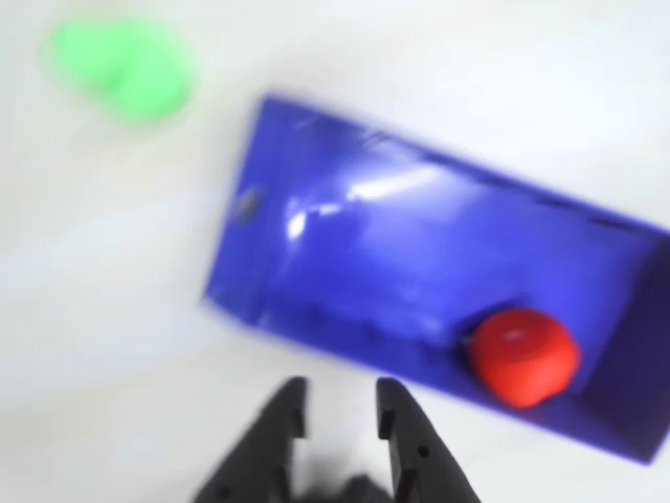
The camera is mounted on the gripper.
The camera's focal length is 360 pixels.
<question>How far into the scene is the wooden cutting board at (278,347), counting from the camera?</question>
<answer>I can't see the wooden cutting board here.</answer>
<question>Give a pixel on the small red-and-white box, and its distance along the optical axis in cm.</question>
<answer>No small red-and-white box in view, so I can't say.</answer>
<question>At which pixel can you see the box, and how far away, in cm?</question>
<answer>(418,241), 23.6 cm</answer>
